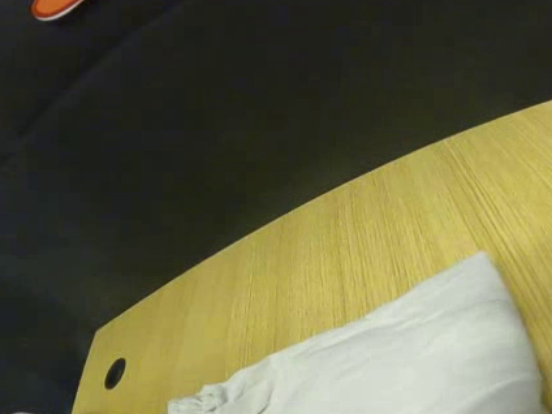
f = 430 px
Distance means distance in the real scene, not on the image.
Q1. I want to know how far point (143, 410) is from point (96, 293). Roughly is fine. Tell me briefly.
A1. Looks like 11 in.

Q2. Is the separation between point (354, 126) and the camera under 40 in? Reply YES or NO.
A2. YES

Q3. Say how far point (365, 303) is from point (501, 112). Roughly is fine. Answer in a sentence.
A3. That's roughly 12 in.

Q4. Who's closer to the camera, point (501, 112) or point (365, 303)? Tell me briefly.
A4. Going with point (365, 303).

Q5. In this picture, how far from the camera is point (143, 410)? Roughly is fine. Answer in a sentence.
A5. Point (143, 410) sits about 18 in away.

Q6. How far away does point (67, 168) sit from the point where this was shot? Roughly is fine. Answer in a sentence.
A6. I'd estimate 20 in.

